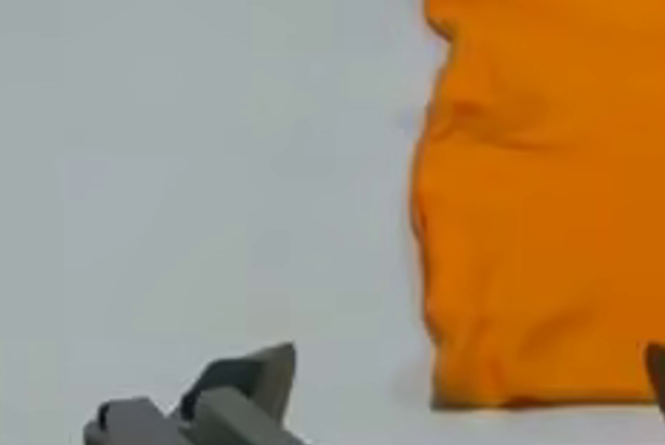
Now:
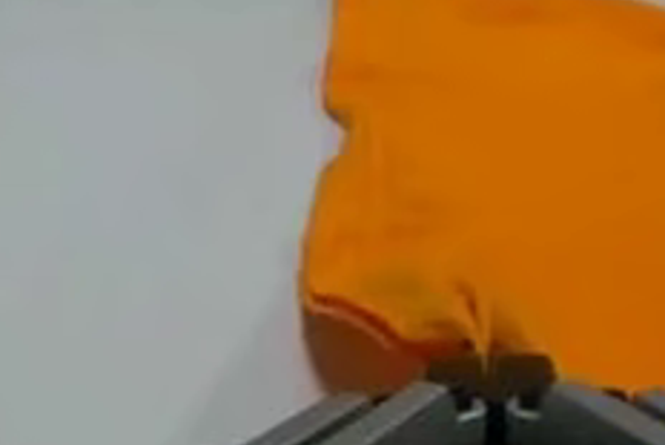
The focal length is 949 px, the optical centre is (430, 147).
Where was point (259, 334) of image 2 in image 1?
[347, 296]
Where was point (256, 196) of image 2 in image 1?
[341, 160]
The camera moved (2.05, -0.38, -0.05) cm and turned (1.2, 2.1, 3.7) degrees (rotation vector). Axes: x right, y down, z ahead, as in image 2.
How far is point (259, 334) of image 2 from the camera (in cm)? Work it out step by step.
Match in image 1: (347, 296)
Lens distortion: small
Corrected for the turn = (347, 296) rotated by (-1.2, -2.1, -3.7) degrees = (322, 323)
Parallax in x = 322 - 259 = 63 px
Pixels from centre = 322 - 430 = -108 px
Depth = (focal length * move right - pixels from centre * move ahead) / parallax = (949 * 2.05 - (-108) * (-0.05)) / 63 = (1945.45 - 5.4) / 63 = 1940.05 / 63 = 30.8 cm
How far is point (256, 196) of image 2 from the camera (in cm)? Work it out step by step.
Match in image 1: (341, 160)
Lens distortion: small
Corrected for the turn = (341, 160) rotated by (-1.2, -2.1, -3.7) degrees = (307, 187)
Parallax in x = 307 - 256 = 51 px
Pixels from centre = 307 - 430 = -123 px
Depth = (focal length * move right - pixels from centre * move ahead) / parallax = (949 * 2.05 - (-123) * (-0.05)) / 51 = (1945.45 - 6.15) / 51 = 1939.3 / 51 = 38.0 cm
